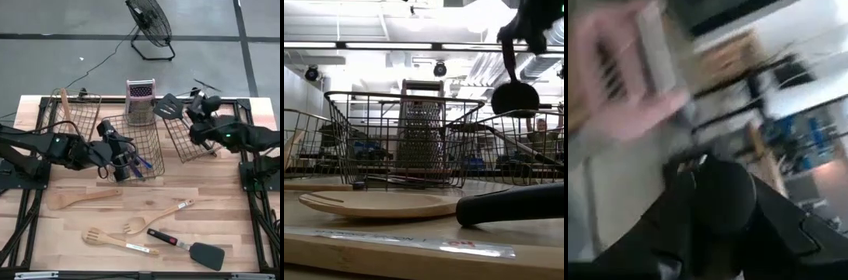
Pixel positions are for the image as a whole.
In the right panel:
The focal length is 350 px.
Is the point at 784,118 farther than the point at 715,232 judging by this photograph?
Yes

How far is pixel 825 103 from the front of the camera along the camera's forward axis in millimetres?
3969

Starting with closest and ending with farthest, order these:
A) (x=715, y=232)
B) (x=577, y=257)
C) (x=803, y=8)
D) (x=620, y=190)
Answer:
(x=715, y=232) → (x=577, y=257) → (x=620, y=190) → (x=803, y=8)

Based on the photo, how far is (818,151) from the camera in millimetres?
3974

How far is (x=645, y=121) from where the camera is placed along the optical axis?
0.960 feet

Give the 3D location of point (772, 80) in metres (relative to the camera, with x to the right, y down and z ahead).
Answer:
(0.730, -0.677, 3.999)

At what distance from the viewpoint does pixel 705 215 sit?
0.257ft

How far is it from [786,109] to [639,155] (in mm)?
2001

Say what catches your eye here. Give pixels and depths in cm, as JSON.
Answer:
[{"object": "dark handle", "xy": [715, 201], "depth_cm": 8.1}]

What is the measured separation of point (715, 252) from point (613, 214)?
218.1cm

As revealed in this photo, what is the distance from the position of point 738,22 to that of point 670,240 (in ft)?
12.75

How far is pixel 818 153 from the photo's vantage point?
13.037 feet

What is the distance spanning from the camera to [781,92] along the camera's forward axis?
13.259 ft

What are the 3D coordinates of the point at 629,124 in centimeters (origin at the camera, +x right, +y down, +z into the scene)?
(-6.7, -1.3, 28.9)

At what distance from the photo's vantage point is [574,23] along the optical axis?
0.29 m

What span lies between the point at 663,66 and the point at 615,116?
63 millimetres

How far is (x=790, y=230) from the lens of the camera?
0.226 feet

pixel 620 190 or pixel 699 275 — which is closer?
pixel 699 275
